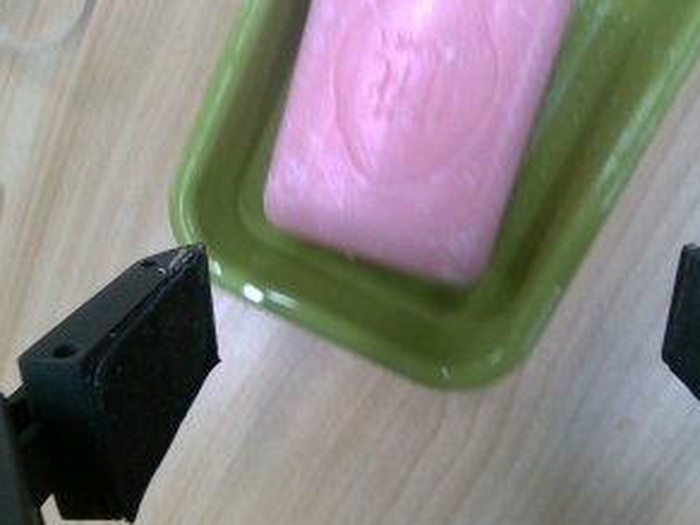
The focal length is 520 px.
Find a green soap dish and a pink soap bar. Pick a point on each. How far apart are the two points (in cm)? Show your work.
Green soap dish: at (447, 334), depth ≈ 12.1 cm
Pink soap bar: at (425, 58), depth ≈ 9.7 cm
Gap across the image ≈ 5.5 cm
Depth gap = 12.1 − 9.7 = 2.4 cm
Total distance = √(gap across the image² + depth gap²) = √(5.5² + 2.4²) = 6.0 cm
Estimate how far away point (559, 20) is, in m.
0.10
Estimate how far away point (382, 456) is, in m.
0.17
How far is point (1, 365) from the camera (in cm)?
17.4
